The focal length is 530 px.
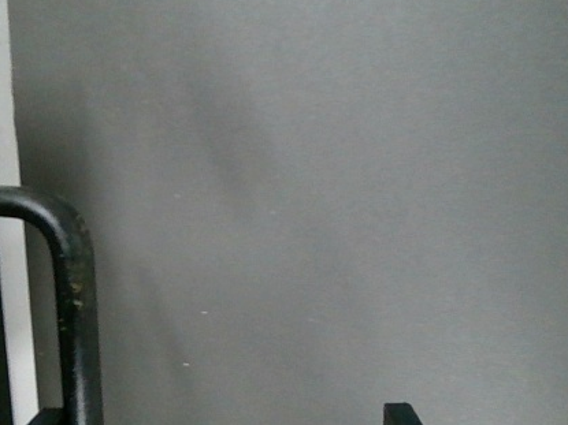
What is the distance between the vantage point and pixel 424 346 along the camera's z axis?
289 mm

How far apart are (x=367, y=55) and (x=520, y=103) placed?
8.1 centimetres

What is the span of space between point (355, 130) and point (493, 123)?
2.76 inches

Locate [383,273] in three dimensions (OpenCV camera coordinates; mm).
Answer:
(53, 33, 285)

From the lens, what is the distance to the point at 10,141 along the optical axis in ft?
0.55

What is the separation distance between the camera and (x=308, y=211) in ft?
0.93

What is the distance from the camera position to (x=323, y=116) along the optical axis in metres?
0.28

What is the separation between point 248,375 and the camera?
0.961ft

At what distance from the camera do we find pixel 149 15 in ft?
0.90

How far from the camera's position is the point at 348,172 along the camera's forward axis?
280 millimetres

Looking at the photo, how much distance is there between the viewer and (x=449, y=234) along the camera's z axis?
0.927 ft

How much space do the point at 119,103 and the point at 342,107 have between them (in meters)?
0.12

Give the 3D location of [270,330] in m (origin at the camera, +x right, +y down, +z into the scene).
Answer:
(-0.008, 0.065, 0.290)

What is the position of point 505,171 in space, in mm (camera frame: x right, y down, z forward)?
(114, -21, 278)

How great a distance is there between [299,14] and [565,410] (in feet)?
0.84

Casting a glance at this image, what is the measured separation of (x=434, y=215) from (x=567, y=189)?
0.225 ft

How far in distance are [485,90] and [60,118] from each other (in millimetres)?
221

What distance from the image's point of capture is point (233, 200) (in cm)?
28.3
